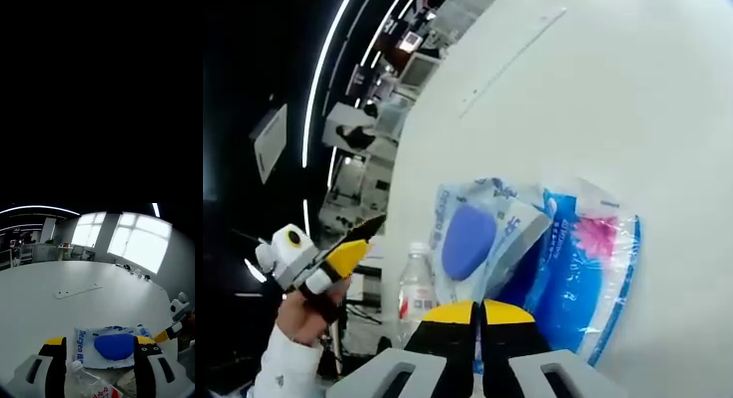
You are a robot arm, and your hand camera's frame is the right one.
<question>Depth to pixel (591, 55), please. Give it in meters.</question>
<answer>0.16m</answer>
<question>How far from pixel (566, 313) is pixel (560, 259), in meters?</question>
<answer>0.03m</answer>
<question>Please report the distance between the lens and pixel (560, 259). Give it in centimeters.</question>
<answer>11cm</answer>
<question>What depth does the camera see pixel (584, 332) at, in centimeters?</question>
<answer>9cm</answer>
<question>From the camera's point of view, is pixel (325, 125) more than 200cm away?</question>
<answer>Yes</answer>
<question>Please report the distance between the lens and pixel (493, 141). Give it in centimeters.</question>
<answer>27cm</answer>
